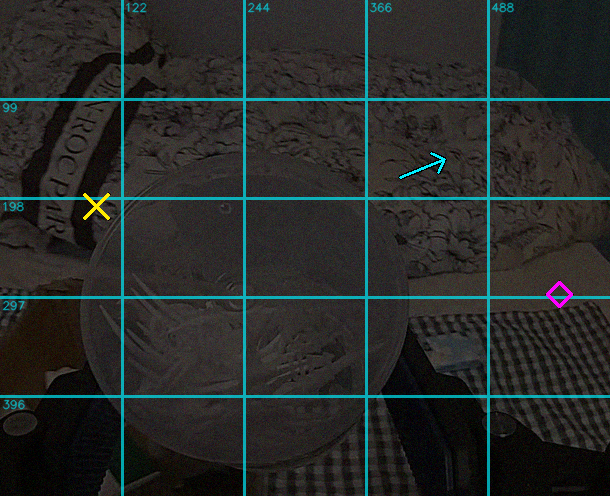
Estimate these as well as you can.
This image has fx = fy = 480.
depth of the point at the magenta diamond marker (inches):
28.2
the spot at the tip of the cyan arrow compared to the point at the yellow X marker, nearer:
point at the yellow X marker
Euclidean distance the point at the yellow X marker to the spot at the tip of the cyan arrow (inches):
22.6
